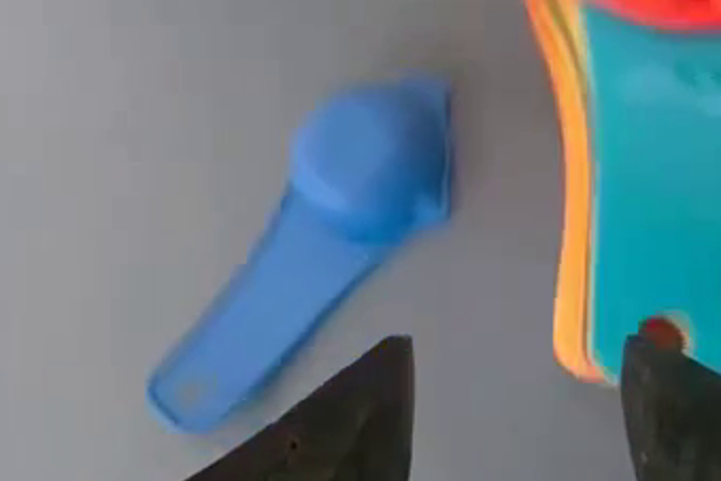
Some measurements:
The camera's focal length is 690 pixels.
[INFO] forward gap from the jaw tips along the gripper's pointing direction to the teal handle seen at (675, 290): 3.2 cm
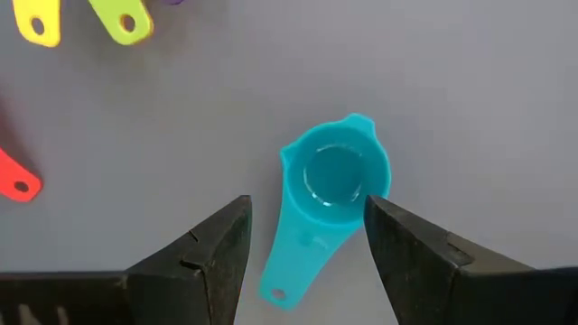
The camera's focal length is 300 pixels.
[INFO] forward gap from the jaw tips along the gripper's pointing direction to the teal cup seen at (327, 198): 8.7 cm
